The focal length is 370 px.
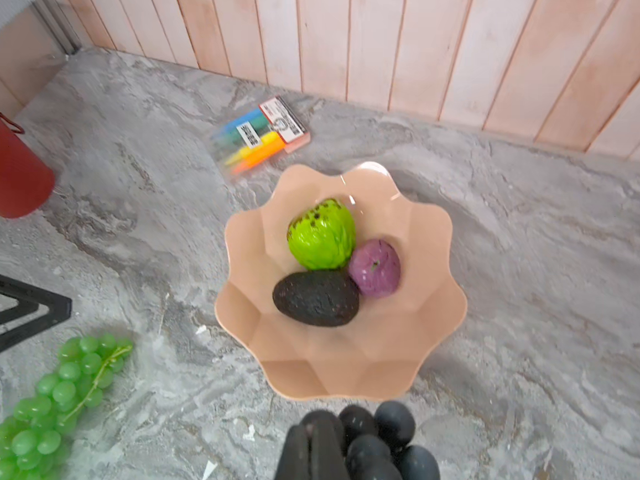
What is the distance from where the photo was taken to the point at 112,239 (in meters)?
0.483

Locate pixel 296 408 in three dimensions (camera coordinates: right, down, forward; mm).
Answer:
(-26, 161, 381)

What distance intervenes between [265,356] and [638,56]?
507 millimetres

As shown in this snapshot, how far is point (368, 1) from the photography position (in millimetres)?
473

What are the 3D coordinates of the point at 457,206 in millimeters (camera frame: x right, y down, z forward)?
(172, -40, 478)

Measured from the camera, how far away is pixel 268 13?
1.741ft

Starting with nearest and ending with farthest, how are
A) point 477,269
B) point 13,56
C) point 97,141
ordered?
1. point 477,269
2. point 97,141
3. point 13,56

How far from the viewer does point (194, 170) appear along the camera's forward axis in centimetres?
52.9

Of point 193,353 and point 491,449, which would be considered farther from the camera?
point 193,353

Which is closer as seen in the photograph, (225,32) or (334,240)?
(334,240)

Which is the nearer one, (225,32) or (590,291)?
(590,291)

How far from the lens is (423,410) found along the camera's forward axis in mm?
376

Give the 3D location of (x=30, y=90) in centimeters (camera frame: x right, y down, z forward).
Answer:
(-54.7, -26.4, 67.0)

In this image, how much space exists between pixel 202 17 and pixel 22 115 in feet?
1.136

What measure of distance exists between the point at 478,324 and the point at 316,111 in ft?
1.178

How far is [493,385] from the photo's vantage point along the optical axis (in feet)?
1.258

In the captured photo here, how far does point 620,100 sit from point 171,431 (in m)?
0.628

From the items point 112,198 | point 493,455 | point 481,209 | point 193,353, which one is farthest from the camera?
point 112,198

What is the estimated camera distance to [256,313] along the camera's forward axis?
393 mm

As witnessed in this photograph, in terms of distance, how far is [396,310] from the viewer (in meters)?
0.406

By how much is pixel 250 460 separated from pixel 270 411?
0.044m

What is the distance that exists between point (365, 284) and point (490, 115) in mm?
328

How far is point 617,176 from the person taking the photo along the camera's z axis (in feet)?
1.599
